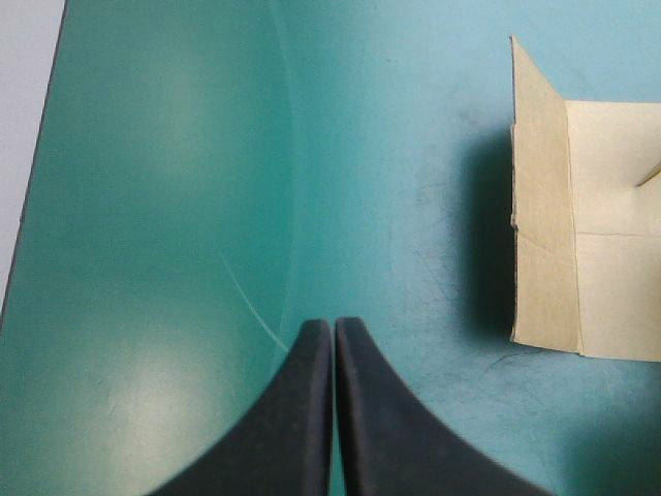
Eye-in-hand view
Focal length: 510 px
what is distance of the teal-green bench at (156, 207) to the camera
No need to be exact.
~368 millimeters.
If you stretched a string from the surface at (213, 378) straight to the surface at (143, 91), how long would it be? No need to be exact.
~221 millimeters.
Find the distance between the single brown box and the camera. No need to be exact.
~281 millimeters.
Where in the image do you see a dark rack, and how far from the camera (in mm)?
I don't see the dark rack anywhere in the frame.
How far is the surface at (35, 64) from me, looking through this camera? No need to be exact.
~405 millimeters.
